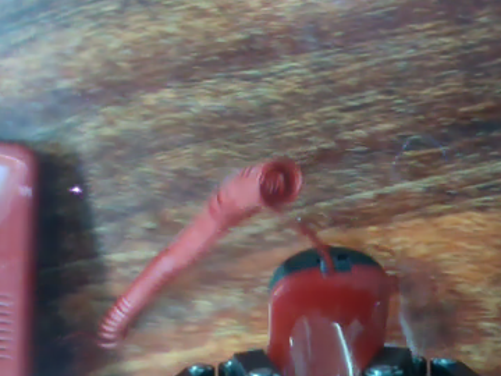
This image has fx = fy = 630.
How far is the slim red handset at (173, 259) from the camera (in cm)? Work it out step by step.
Physical span ≈ 15.0 cm
Endpoints: (106, 315), (294, 162)
Span in pixels = √((294 − 106)² + (315 − 162)²) = 242 px
Distance from the camera = focal length × physical span / span in pixels = 630 × 15.0 / 242 = 39.0 cm
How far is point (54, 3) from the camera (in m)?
0.368
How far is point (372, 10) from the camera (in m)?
0.347
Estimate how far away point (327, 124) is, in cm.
35.7
